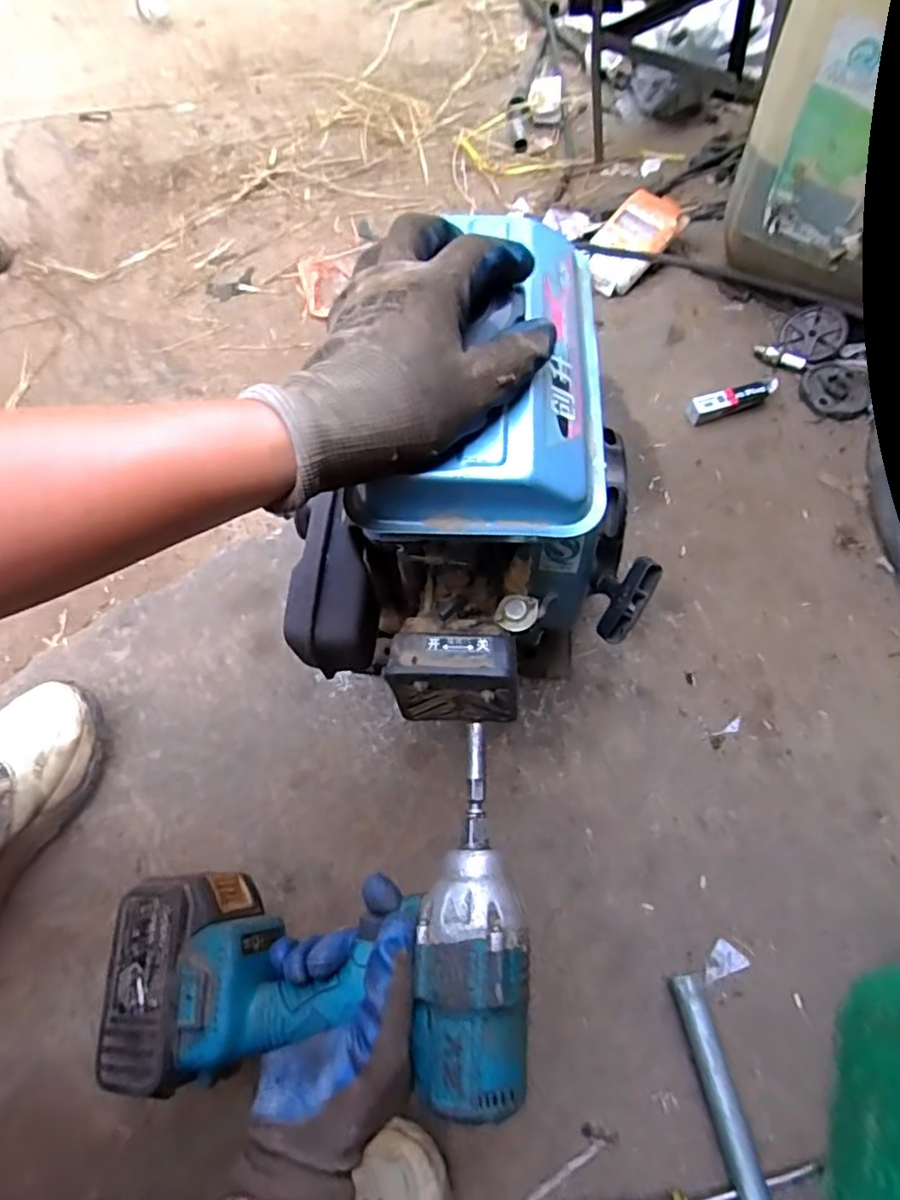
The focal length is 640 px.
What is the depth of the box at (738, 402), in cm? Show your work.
Opposite edges: (687, 413), (777, 387)
Real size: about 10.6 cm
Size in pixels = sqrt((777 - 687)^2 + (413 - 387)^2) = 94 px
Distance = focal length * real size / size in pixels = 640 * 10.6 / 94 = 72.2 cm
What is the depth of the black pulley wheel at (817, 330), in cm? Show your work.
Opposite edges: (777, 334), (849, 334)
Real size: about 8.3 cm
Size in pixels = 849 - 777 = 72 px
Distance = focal length * real size / size in pixels = 640 * 8.3 / 72 = 73.8 cm
